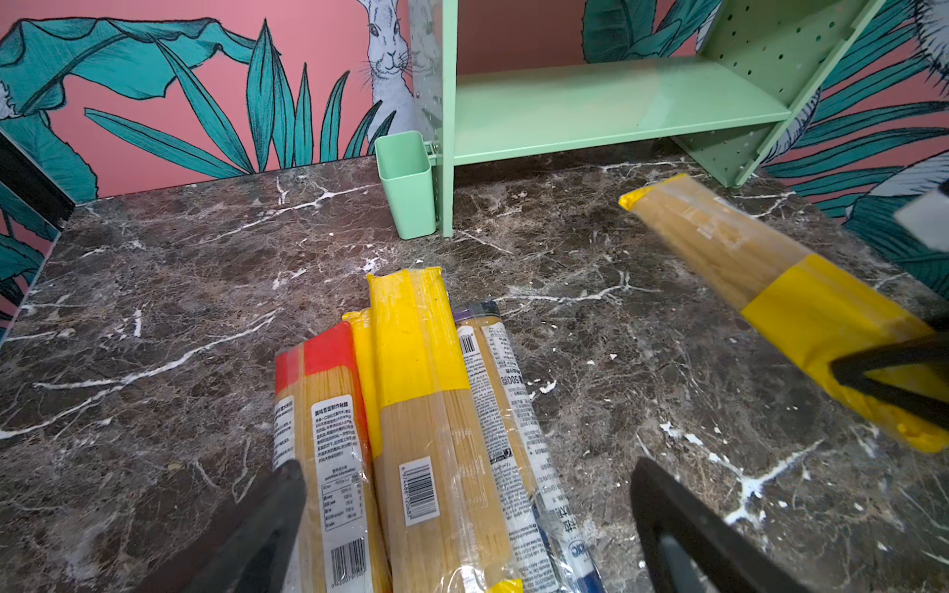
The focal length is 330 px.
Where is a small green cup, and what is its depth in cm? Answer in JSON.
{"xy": [403, 163], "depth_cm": 44.9}
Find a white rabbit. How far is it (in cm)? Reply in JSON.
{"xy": [390, 60], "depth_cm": 53.6}
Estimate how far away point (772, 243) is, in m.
0.263
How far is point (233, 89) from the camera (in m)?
0.493
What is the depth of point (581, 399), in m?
0.342
